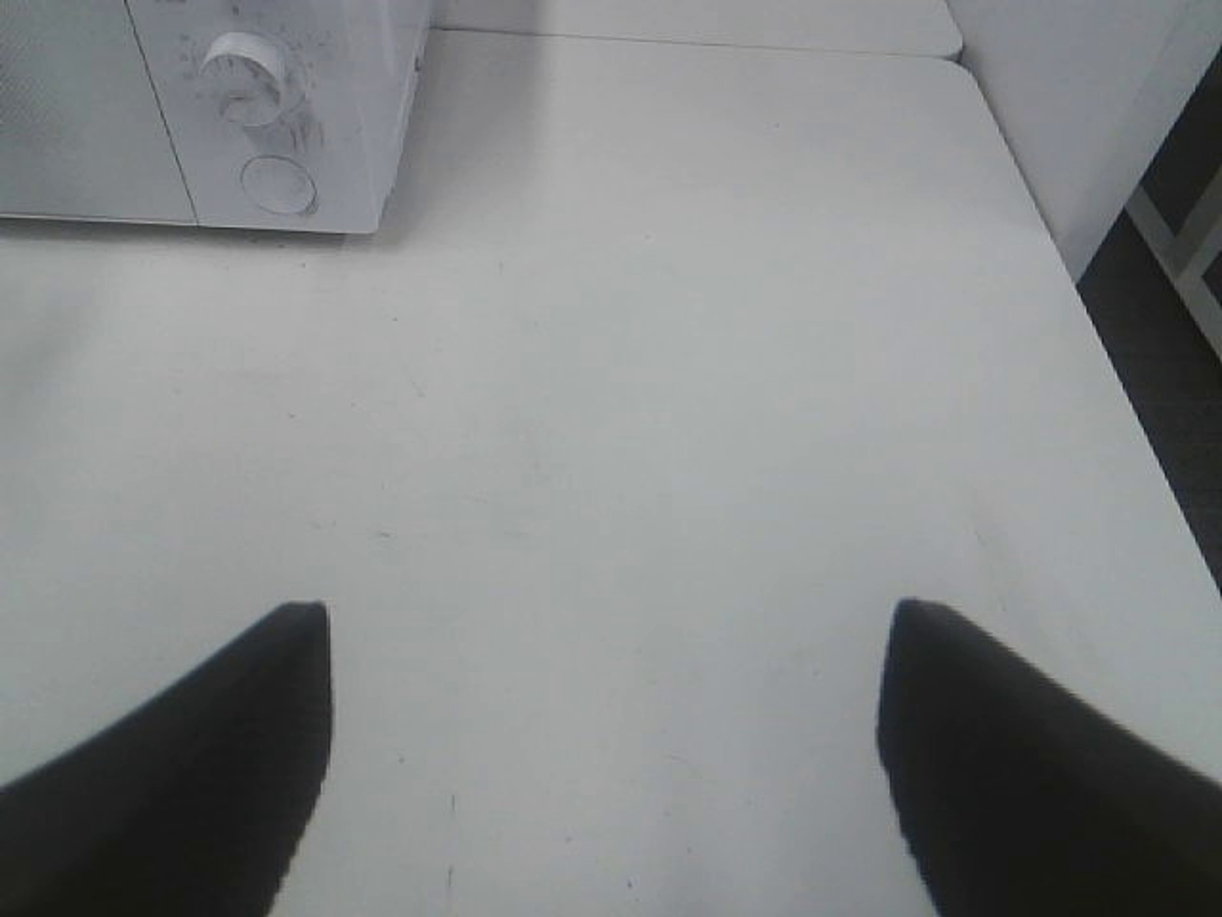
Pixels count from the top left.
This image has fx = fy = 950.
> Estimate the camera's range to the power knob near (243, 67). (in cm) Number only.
41.5
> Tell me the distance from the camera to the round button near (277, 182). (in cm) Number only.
48.1
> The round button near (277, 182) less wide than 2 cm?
no
